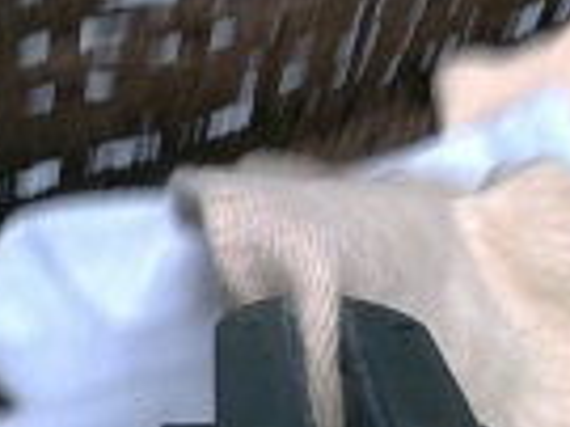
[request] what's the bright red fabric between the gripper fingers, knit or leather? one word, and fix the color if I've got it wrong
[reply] Beige
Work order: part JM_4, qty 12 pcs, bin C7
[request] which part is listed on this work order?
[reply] The work order lists part JM_4.
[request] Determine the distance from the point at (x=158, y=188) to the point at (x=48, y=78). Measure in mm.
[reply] 49 mm
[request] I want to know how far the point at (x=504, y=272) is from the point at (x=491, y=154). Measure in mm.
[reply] 77 mm
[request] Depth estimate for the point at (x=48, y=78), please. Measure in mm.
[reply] 192 mm
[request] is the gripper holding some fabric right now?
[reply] Yes, it's pinching fabric.
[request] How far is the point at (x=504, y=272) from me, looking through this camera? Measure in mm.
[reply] 158 mm
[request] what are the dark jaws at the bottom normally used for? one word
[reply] Gripping
